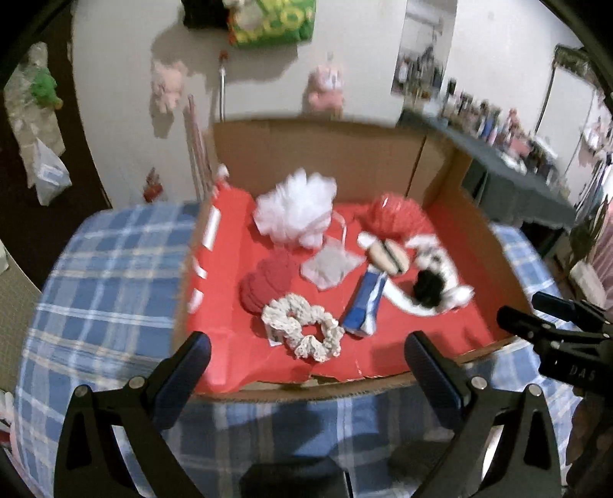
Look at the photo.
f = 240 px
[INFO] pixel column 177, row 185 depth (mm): 1213
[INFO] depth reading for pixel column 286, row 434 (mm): 160
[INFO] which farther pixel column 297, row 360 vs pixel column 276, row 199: pixel column 276, row 199
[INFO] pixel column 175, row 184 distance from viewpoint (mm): 1203
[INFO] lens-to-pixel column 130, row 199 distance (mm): 1203
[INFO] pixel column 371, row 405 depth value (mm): 174
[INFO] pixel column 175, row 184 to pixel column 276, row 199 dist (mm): 1282
